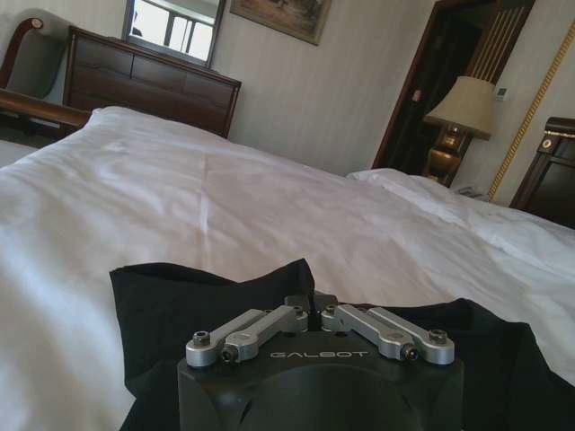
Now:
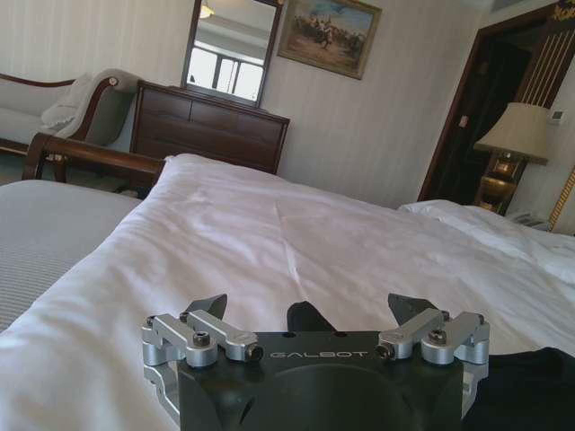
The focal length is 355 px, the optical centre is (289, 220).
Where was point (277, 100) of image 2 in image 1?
[229, 61]
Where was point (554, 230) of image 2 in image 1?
[491, 201]
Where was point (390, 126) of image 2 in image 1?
[345, 96]
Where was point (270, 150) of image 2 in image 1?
[221, 114]
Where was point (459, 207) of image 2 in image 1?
[405, 177]
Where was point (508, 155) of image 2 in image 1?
[455, 129]
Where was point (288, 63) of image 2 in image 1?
[242, 21]
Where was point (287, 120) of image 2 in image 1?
[239, 83]
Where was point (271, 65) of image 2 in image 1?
[223, 22]
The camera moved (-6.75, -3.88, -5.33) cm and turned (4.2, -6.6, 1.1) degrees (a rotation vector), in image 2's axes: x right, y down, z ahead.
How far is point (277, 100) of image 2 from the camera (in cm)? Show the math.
In image 1: (229, 61)
Lens distortion: small
With the camera's turn undone = (229, 61) rotated by (-4.2, 6.6, -1.1) degrees = (269, 94)
Disparity in x = 269 - 277 = -8 px, too small to triangulate
Estimated depth ≈ 319.2 cm
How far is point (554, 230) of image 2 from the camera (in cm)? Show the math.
In image 1: (491, 201)
Lens distortion: small
With the camera's turn undone = (491, 201) rotated by (-4.2, 6.6, -1.1) degrees = (549, 222)
Disparity in y = 222 - 230 = -8 px, too small to triangulate
Estimated depth ≈ 209.0 cm
